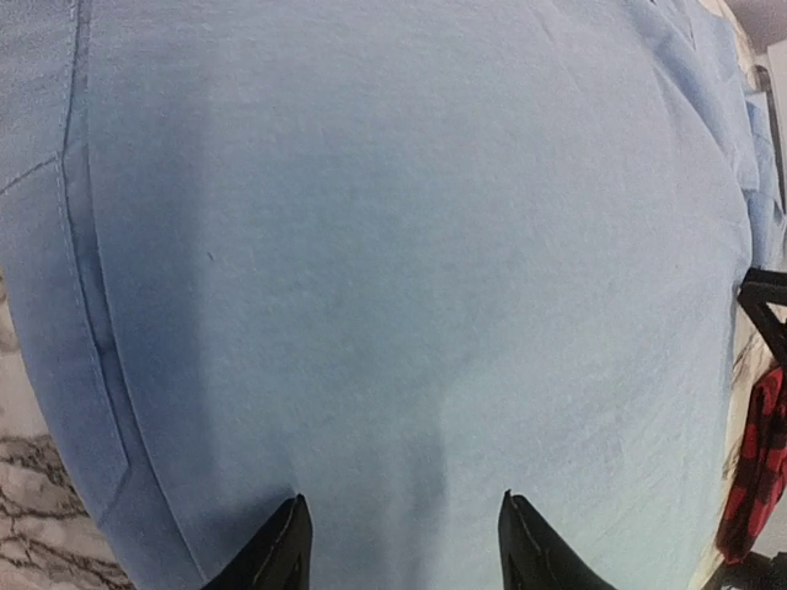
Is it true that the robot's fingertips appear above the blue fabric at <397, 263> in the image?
No.
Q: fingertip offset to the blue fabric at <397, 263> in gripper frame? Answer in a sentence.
Relative to the gripper's fingertips, the blue fabric at <397, 263> is positioned 0.002 m left, 0.051 m up and 0.043 m forward.
